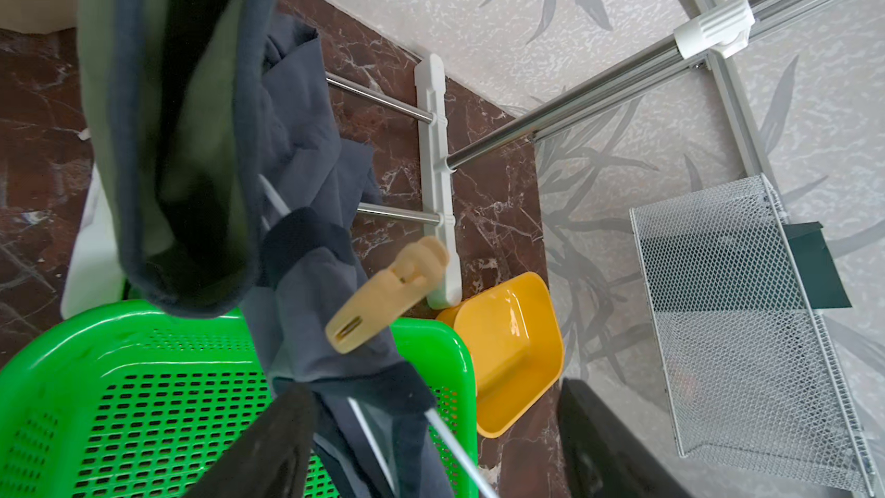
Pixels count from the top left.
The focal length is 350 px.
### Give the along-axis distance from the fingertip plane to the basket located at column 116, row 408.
The basket located at column 116, row 408 is 0.115 metres ahead.

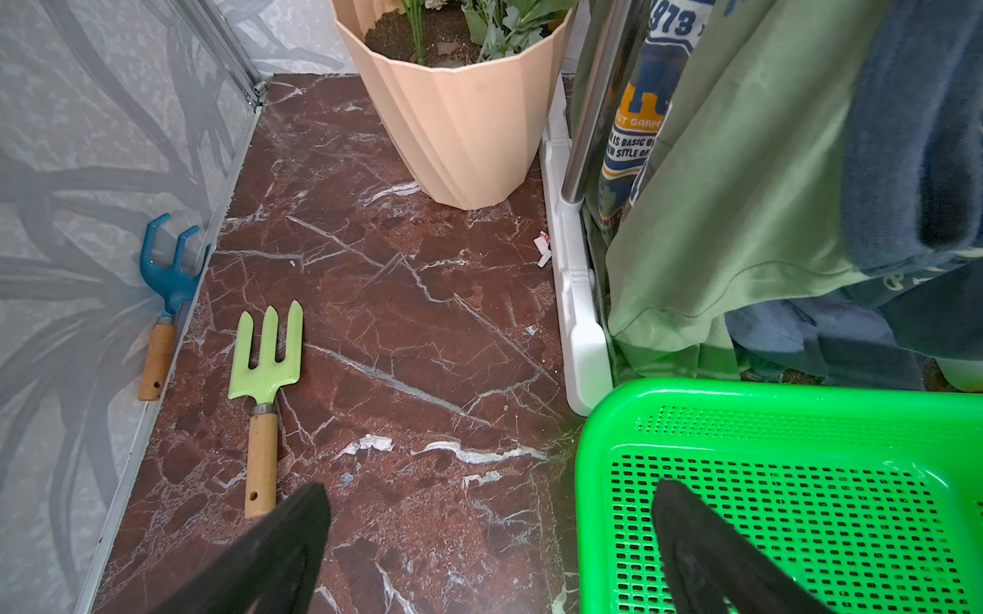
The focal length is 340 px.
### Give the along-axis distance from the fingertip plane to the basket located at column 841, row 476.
The basket located at column 841, row 476 is 0.145 metres ahead.

